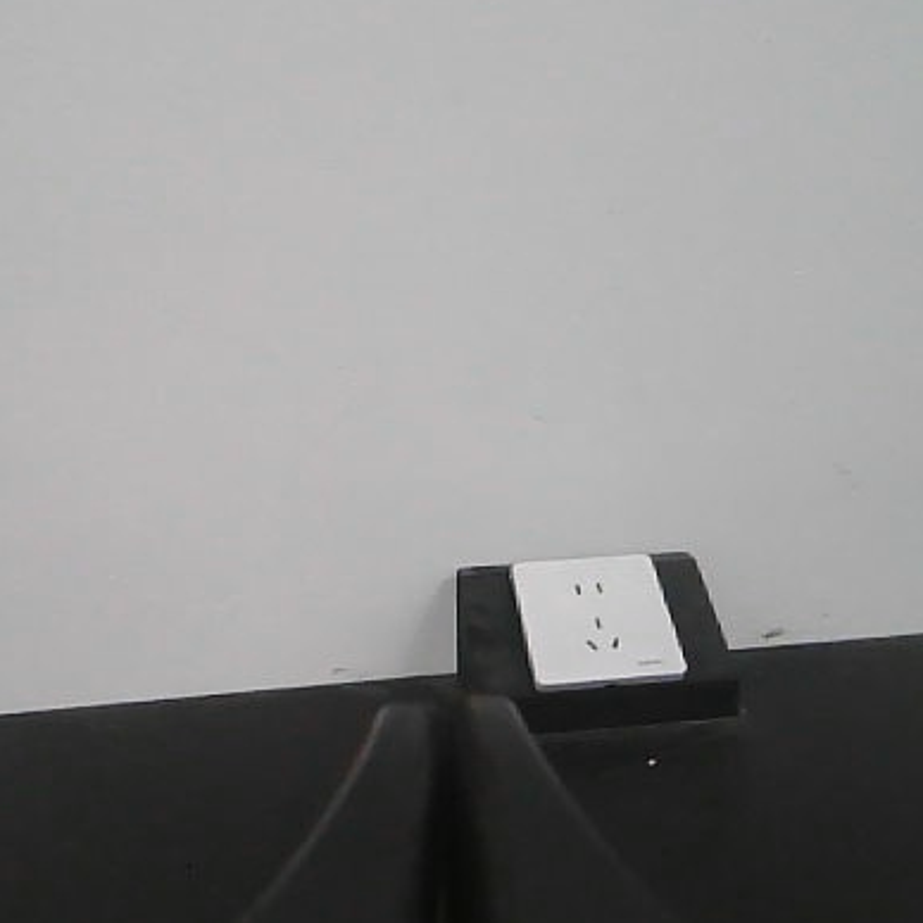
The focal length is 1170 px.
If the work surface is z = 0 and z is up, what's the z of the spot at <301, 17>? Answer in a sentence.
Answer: Relative to the work surface, the height of the spot at <301, 17> is 377 mm.
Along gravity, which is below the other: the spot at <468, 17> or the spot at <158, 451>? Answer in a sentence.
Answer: The one that's lower is the spot at <158, 451>.
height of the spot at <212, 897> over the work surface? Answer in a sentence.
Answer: Measured up from the work surface, the spot at <212, 897> is at 0 mm.
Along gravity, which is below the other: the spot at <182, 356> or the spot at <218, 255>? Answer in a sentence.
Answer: The one that's lower is the spot at <182, 356>.
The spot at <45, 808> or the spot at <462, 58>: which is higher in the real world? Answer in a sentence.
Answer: Of the spot at <45, 808> and the spot at <462, 58>, the spot at <462, 58> is higher.
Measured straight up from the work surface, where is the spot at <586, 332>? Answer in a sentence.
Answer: Relative to the work surface, the height of the spot at <586, 332> is 205 mm.
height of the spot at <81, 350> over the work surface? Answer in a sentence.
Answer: Measured up from the work surface, the spot at <81, 350> is at 210 mm.
